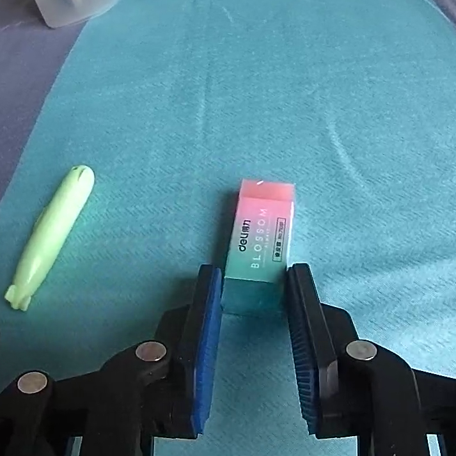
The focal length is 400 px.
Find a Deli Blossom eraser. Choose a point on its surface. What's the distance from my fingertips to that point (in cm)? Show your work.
Where the fingertips would meet: pixel (256, 283), depth ~ 12.9 cm
Deli Blossom eraser: pixel (261, 231), depth ~ 12.8 cm
Forward = object depth - fingertip depth = 12.8 - 12.9 = -0.1 cm
Right of the fingertips ~ 0.2 cm
Down from the fingertips ~ -1.8 cm
Straight-line distance = sqrt(forward**2 + right**2 + down**2) = sqrt((-0.1)**2 + 0.2**2 + (-1.8)**2) = 1.8 cm
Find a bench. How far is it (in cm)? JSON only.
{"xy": [321, 70], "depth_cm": 19.3}
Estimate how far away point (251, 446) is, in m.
0.096
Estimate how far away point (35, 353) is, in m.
0.117
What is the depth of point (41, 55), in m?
0.245
